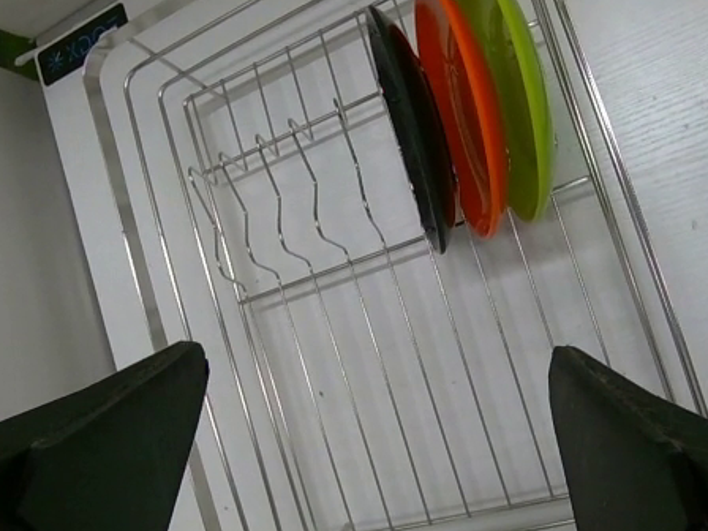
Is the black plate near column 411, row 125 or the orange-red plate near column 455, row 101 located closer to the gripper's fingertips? The black plate.
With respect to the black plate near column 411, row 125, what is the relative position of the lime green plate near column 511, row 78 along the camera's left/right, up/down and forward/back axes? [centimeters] 4.8 cm right, 2.1 cm up, 0.8 cm back.
